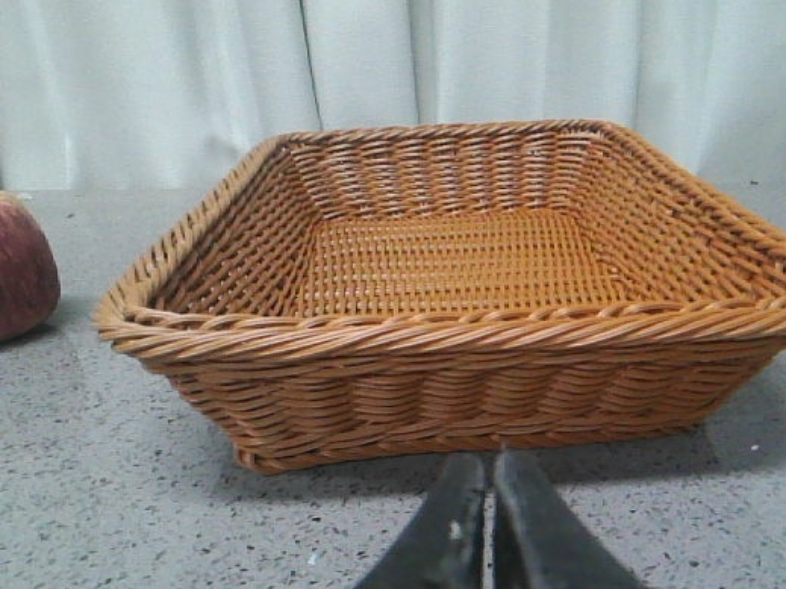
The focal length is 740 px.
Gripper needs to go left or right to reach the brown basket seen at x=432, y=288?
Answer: left
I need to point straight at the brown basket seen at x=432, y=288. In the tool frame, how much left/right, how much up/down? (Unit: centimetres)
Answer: left by 2.4; down by 4.4
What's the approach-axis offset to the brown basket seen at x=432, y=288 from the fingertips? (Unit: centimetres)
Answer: 27.5
